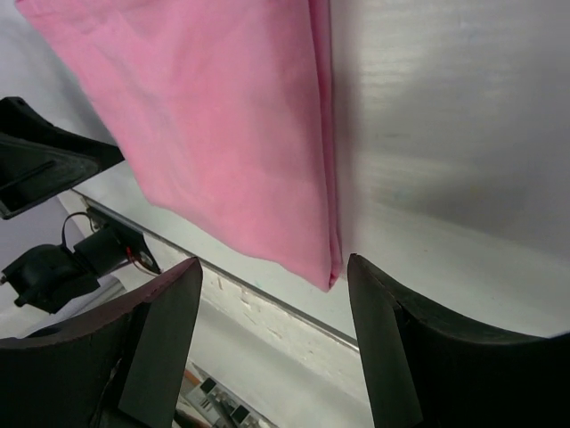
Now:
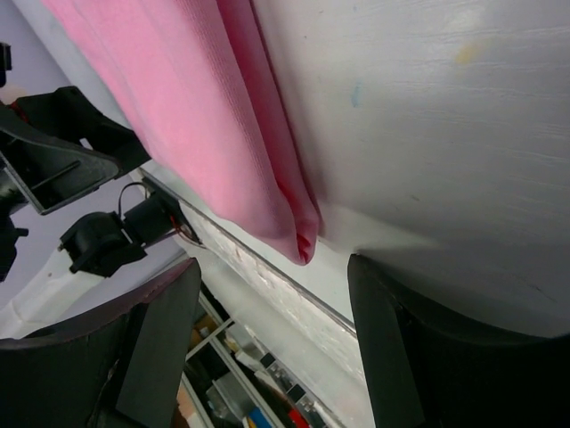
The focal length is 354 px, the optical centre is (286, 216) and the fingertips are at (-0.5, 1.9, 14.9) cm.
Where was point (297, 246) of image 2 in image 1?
[328, 279]
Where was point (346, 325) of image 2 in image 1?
[336, 338]
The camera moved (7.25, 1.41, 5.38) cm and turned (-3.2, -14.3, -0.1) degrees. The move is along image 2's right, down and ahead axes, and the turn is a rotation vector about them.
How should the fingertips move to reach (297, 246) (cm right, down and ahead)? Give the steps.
In image 1: (328, 279)
Lens distortion: small
Corrected for the turn = (328, 279) rotated by (3.2, 14.3, 0.1) degrees = (421, 262)
Parallax in x = 421 - 297 = 124 px
Pixels from centre = 421 - 286 = 135 px
Depth = (focal length * move right - pixels from centre * move ahead) / parallax = (354 * 7.25 - 135 * 5.38) / 124 = (2566.5 - 726.3) / 124 = 1840.2 / 124 = 14.8 cm
Right of the camera = (x - centre x) * depth / focal length = (297 - 286) * 14.8 / 354 = 0.5 cm
Down from the camera = (y - centre y) * depth / focal length = (246 - 216) * 14.8 / 354 = 1.3 cm
Offset = (right, down, depth) - fingertips = (0.5, 1.3, 14.8) - (-0.5, 1.9, 14.9) = (1.0, -0.6, -0.1) cm
Between the fingers? yes
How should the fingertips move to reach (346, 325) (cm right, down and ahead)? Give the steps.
In image 1: (336, 338)
Lens distortion: small
Corrected for the turn = (336, 338) rotated by (3.2, 14.3, 0.1) degrees = (429, 324)
Parallax in x = 429 - 346 = 83 px
Pixels from centre = 429 - 286 = 143 px
Depth = (focal length * move right - pixels from centre * move ahead) / parallax = (354 * 7.25 - 143 * 5.38) / 83 = (2566.5 - 769.34) / 83 = 1797.16 / 83 = 21.7 cm
Right of the camera = (x - centre x) * depth / focal length = (346 - 286) * 21.7 / 354 = 3.7 cm
Down from the camera = (y - centre y) * depth / focal length = (325 - 216) * 21.7 / 354 = 6.7 cm
Offset = (right, down, depth) - fingertips = (3.7, 6.7, 21.7) - (-0.5, 1.9, 14.9) = (4.2, 4.8, 6.8) cm
Between the fingers? no
